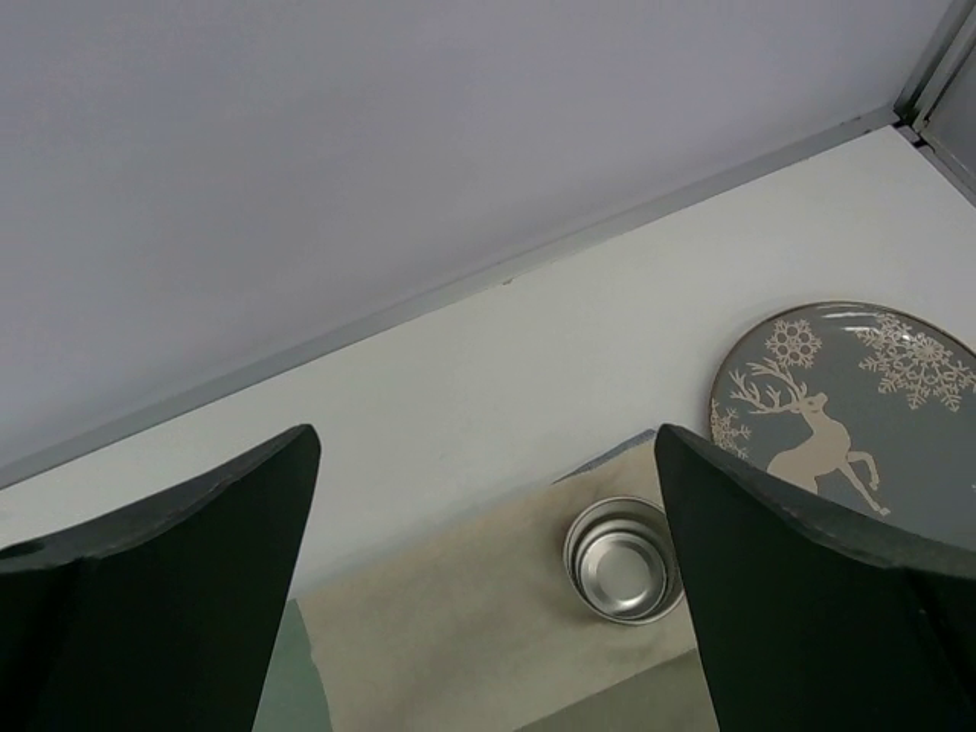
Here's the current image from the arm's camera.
<question>Okay so which is closer to the fingers, the grey plate at (842, 397) or the metal bowl at (618, 549)?</question>
<answer>The metal bowl.</answer>
